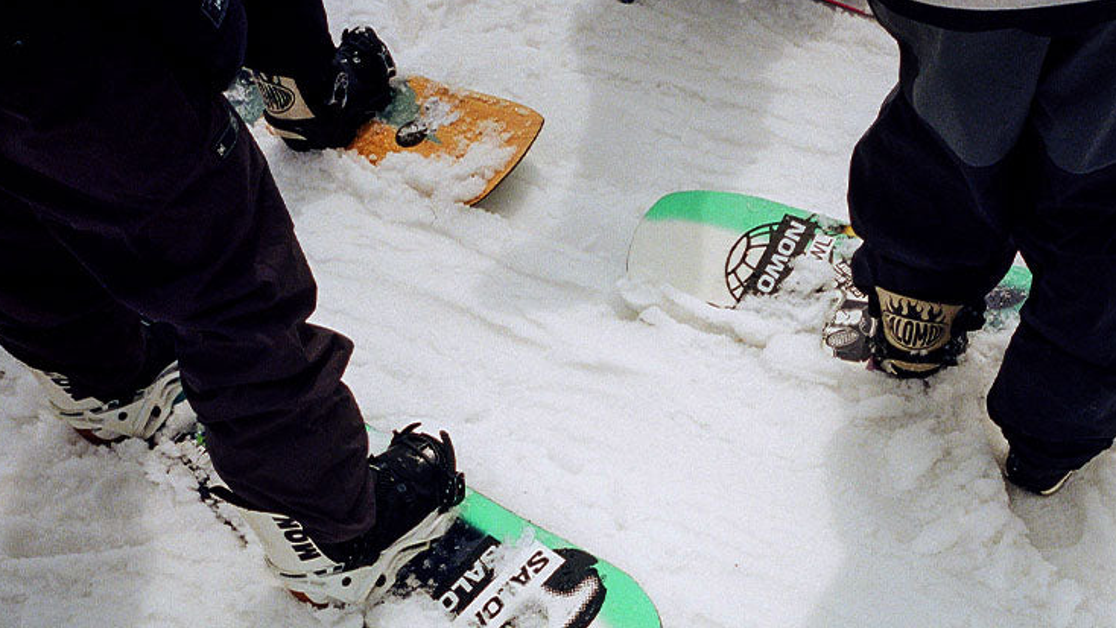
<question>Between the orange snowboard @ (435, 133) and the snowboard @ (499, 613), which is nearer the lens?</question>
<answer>The snowboard, by the look of it.</answer>
